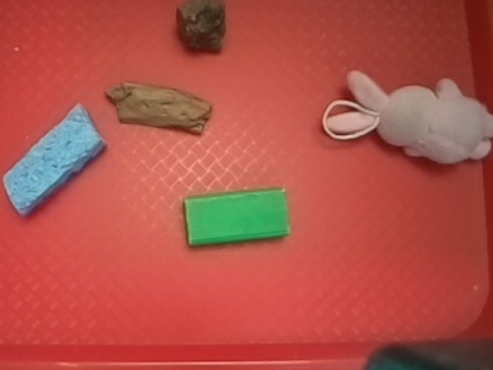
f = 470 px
How far is the blue sponge at (51, 161) from the rock at (201, 23)?
Options: 125 mm | 342 mm | 566 mm | 207 mm
-> 125 mm
Can u tell how long the blue sponge at (51, 161) is
Options: 69 mm | 17 mm | 28 mm | 44 mm
-> 69 mm
Can I get the width of the blue sponge at (51, 161)?
Options: 46 mm | 31 mm
-> 31 mm
what is distance between the green block at (236, 217) and the pink plush bunny at (426, 120)
Options: 242 mm | 131 mm
-> 131 mm
Can you estimate how wide the green block at (236, 217) actually is?
Options: 20 mm | 30 mm
-> 30 mm
Could you tell me how long the green block at (236, 217) is in the real world?
Options: 23 mm | 63 mm | 38 mm
-> 63 mm
